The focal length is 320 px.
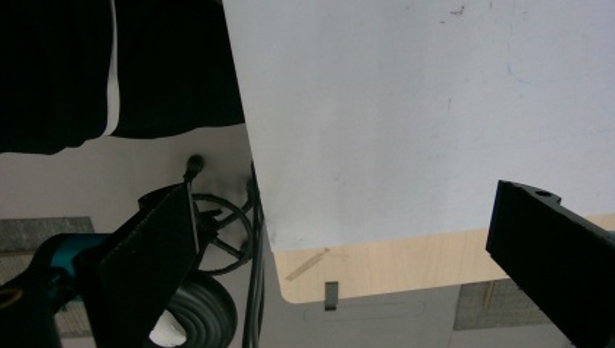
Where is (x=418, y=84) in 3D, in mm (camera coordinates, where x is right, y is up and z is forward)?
(127, 101, 358)

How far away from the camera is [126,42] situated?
1.274ft

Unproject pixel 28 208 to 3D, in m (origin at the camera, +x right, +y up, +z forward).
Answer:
(-1.092, -0.135, 1.226)

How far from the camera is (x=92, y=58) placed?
367 mm

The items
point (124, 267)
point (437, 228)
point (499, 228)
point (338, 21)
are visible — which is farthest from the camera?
point (437, 228)

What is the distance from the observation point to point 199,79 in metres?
0.42

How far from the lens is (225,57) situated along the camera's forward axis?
424 millimetres

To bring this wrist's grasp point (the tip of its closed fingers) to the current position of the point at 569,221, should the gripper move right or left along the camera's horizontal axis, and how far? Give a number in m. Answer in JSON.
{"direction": "right", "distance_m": 0.050}

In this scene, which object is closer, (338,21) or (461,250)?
(338,21)

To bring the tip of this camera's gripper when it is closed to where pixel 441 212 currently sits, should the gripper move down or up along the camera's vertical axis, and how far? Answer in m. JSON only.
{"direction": "down", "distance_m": 0.046}

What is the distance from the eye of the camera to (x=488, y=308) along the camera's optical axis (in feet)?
5.77

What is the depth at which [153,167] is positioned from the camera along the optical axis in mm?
1179

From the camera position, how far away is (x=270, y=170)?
1.279 feet

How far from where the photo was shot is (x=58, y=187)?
47.08 inches

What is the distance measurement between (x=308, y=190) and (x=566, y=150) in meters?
0.33

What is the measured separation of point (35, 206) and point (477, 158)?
153.2 cm

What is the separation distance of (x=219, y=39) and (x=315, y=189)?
23.6 cm

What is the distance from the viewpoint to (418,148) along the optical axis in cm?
38.9

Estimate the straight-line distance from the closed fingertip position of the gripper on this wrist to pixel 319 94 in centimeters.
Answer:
26.1

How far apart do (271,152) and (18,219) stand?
4.660 ft

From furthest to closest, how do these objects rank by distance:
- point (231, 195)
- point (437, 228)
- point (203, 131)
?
point (231, 195)
point (203, 131)
point (437, 228)

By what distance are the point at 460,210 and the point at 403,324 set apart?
1.60m

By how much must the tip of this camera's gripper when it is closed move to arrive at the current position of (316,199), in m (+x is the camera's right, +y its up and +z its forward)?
(0.004, -0.027, 0.298)

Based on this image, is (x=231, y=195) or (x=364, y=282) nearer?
(x=364, y=282)

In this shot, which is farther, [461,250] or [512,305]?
[512,305]

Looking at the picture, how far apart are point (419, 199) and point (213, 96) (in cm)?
31.2

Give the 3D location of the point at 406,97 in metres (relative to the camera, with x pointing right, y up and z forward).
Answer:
(0.115, 0.087, 0.363)
